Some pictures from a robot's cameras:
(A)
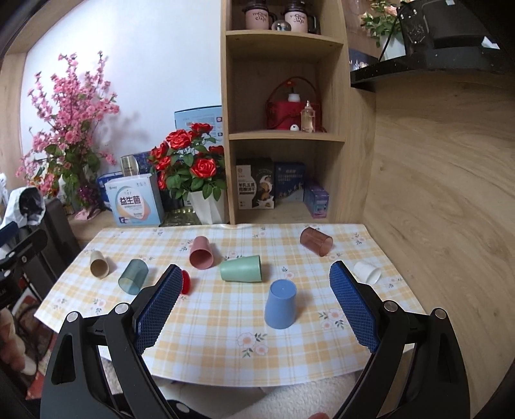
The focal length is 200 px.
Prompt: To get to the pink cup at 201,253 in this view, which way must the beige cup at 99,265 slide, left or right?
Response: Right

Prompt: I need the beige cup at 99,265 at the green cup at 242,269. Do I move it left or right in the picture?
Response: Right

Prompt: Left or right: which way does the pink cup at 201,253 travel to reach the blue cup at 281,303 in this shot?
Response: Right

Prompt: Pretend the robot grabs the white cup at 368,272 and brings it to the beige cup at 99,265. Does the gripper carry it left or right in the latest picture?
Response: Left

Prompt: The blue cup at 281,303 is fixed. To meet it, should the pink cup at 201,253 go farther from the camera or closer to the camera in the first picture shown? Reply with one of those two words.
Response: Closer

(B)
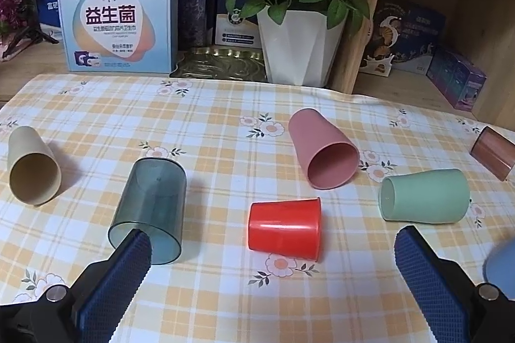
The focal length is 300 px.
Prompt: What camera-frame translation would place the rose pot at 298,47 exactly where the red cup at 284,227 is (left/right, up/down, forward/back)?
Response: 1.4 inches to the left, then 9.4 inches down, then 9.6 inches back

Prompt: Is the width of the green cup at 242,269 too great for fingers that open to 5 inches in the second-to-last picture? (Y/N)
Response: N

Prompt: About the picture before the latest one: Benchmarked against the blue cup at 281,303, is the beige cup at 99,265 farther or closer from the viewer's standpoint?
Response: Farther

